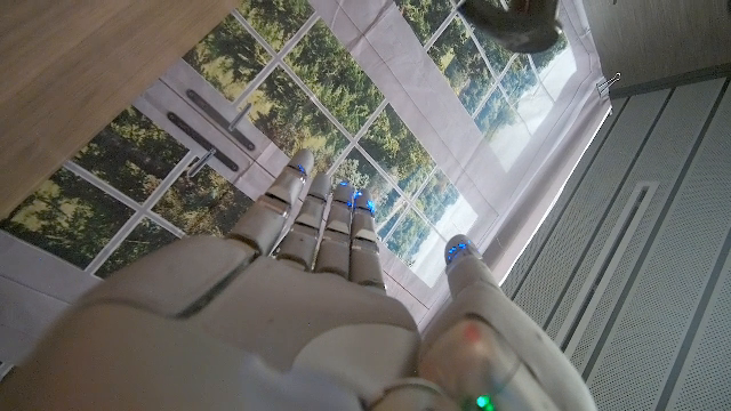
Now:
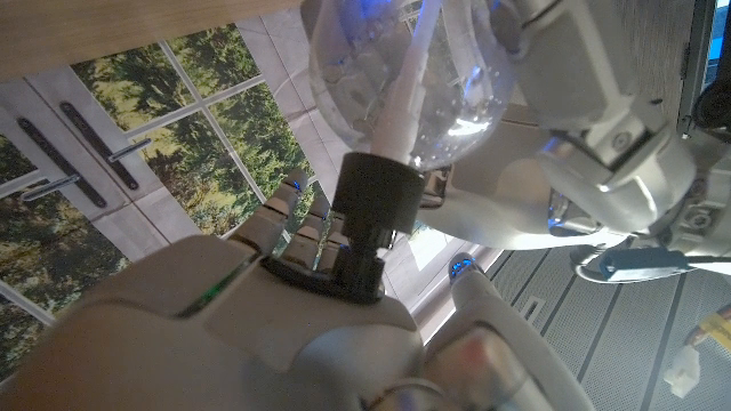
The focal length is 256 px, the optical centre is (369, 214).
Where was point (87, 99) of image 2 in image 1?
[201, 82]
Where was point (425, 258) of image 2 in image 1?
[511, 156]
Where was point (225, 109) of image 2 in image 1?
[296, 56]
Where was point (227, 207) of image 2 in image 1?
[322, 149]
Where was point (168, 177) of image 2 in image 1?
[272, 133]
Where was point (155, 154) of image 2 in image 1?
[258, 115]
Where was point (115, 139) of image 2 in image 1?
[228, 111]
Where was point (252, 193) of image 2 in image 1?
[338, 131]
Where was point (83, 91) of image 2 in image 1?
[197, 76]
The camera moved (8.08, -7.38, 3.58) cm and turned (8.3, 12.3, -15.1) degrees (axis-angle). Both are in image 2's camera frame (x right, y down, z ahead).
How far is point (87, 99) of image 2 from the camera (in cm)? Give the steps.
In image 1: (201, 82)
Lens distortion: small, but non-square pixels can throw off triangulation
Estimated depth ≈ 35.7 cm
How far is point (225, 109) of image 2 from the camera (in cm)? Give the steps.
In image 1: (296, 56)
Lens distortion: small, but non-square pixels can throw off triangulation
Estimated depth ≈ 45.4 cm
